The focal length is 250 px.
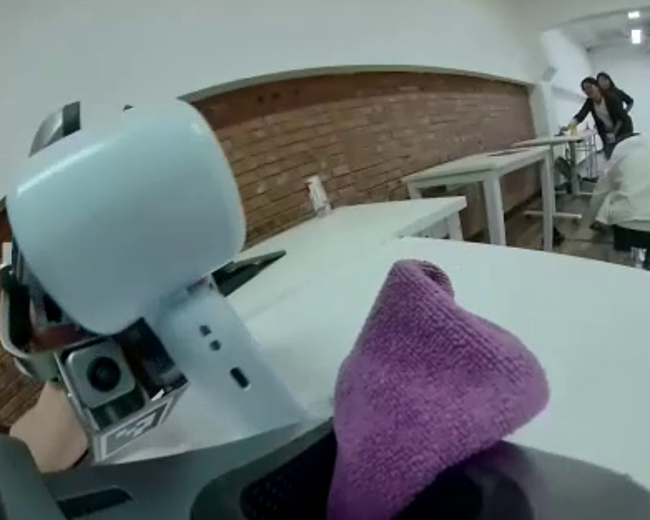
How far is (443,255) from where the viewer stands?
310 millimetres

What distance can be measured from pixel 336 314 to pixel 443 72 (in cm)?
200.1

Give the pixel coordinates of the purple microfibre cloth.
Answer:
(434, 372)

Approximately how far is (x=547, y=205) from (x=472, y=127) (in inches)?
35.23

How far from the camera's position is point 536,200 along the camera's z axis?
2326 mm

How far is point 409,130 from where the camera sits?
152.2 centimetres

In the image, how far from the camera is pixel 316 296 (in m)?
0.331

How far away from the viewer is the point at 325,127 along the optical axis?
1.300 meters

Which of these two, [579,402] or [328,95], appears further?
[328,95]

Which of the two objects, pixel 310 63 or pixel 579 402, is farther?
pixel 310 63

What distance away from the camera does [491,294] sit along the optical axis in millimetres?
203

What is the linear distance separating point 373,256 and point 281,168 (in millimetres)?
1015

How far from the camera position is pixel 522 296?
18.3 cm

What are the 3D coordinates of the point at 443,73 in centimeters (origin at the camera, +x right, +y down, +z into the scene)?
(80.7, -141.1, 155.8)

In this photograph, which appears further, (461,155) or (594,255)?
(461,155)

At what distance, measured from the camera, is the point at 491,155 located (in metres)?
1.284

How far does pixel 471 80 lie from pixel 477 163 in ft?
4.298

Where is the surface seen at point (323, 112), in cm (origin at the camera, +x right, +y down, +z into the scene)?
(-2.5, -78.9, 128.4)
